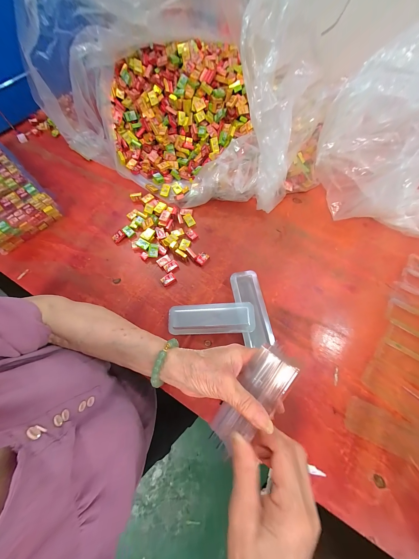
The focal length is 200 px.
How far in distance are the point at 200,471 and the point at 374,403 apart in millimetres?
825

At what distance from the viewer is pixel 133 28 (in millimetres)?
371

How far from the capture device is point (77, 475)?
21.2cm

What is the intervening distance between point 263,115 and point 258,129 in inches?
0.67

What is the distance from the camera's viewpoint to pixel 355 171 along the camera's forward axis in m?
0.36

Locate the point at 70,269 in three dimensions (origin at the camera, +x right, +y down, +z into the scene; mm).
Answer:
(-266, -19, 378)

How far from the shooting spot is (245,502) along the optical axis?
0.16m

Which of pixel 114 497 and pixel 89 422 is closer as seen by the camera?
pixel 114 497

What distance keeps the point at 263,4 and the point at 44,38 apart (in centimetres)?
38.9

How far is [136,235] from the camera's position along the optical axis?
1.329ft

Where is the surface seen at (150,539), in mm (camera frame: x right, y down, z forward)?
(-223, 976, 739)

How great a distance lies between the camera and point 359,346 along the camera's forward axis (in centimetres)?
32.4

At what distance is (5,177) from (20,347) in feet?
1.30

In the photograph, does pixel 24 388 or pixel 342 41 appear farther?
pixel 342 41

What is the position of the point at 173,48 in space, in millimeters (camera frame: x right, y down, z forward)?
(-84, -535, 457)

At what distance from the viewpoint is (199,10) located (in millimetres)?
457

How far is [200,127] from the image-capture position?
46.1cm

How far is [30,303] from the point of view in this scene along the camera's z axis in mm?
254

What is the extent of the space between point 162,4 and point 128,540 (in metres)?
1.53

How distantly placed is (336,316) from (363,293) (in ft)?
0.25

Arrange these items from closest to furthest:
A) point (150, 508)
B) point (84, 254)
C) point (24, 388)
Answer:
point (24, 388) → point (84, 254) → point (150, 508)

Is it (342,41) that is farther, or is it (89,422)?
(342,41)

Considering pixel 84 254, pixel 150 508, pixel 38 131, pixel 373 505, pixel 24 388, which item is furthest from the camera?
pixel 150 508
